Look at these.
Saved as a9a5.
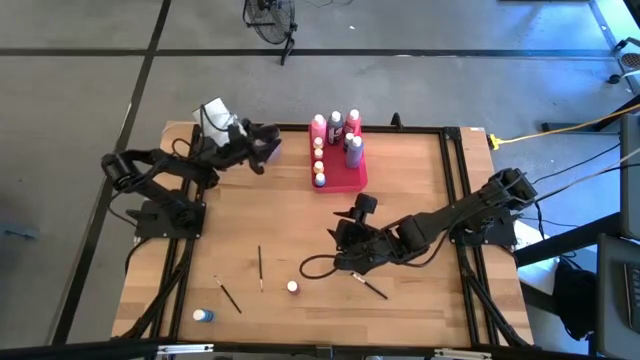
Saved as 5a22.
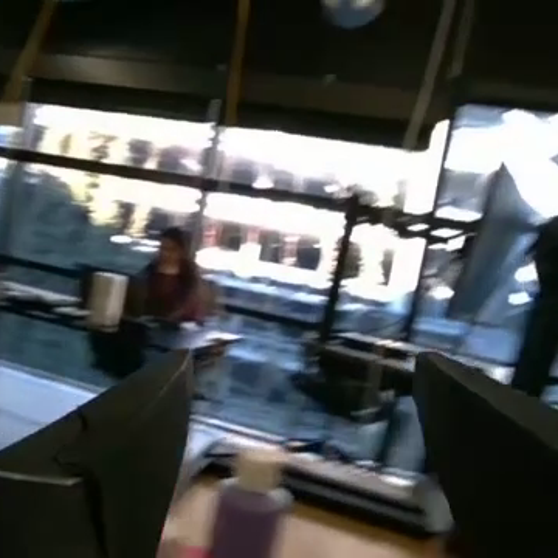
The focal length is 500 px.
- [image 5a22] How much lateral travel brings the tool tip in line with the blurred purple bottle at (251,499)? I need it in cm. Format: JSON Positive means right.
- {"right_cm": -1.3}
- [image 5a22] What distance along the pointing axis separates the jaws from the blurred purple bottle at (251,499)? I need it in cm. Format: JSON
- {"value_cm": 16.6}
